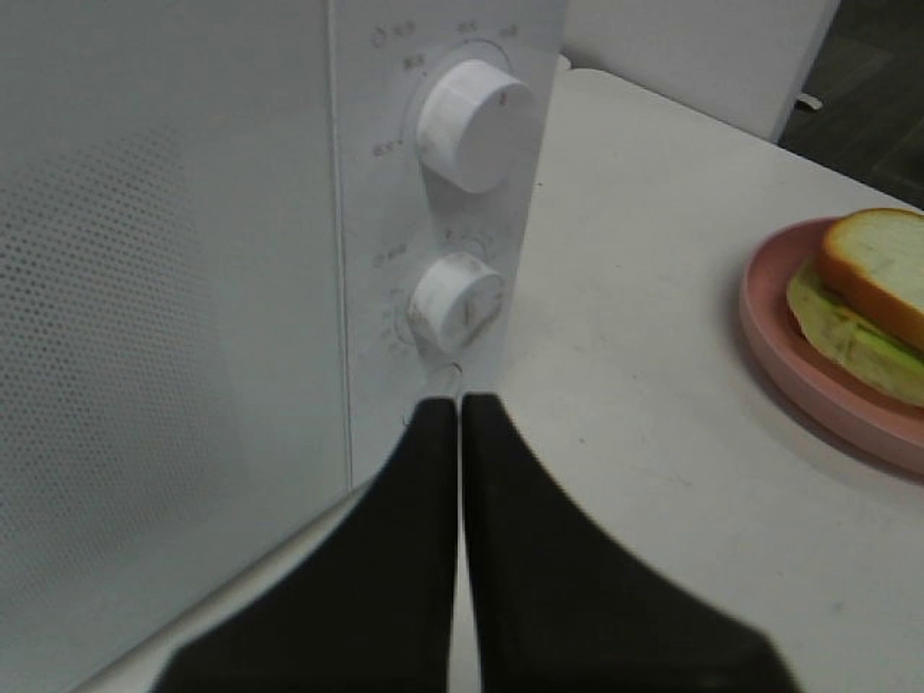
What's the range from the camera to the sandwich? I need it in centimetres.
44.7
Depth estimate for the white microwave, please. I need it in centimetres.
20.8
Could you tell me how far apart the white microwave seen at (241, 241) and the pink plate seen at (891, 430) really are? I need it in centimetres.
35.6
